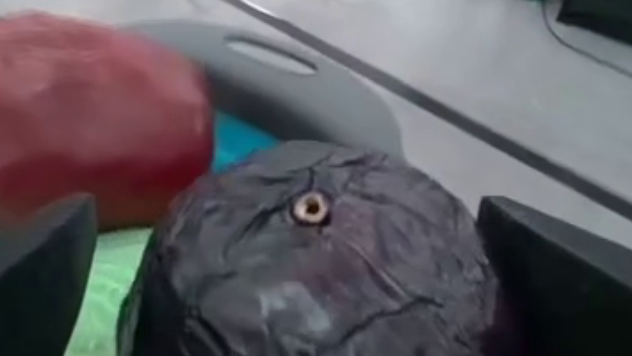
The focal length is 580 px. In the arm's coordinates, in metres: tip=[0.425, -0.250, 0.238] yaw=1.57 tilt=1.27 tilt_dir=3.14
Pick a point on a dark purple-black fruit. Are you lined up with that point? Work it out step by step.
Dark purple-black fruit: at (314, 287)
Going straight down, the gripper lands at: (291, 220)
Offset right in the image ≈ -0.001 m
Offset up in the image ≈ -0.029 m
Image right, in the arm's axes = (cos(yaw), sin(yaw)) = (cos(1.57), sin(1.57)) = (0.001, 1.000)
Image up, in the arm's axes = (-sin(yaw), cos(yaw)) = (-1.000, 0.001)
Move = offset right × image right + offset up × image up = -0.001 × (0.001, 1.000) + (-0.029) × (-1.000, 0.001) = (0.029, -0.001) m
Goal = tip + move = (0.425, -0.250) + (0.029, -0.001) = (0.454, -0.251) m
Distance to move = √(0.029² + (-0.001)²) = 0.029 m
Lined up (within 0.02 m)? 0.029 ≥ 0.02, so no
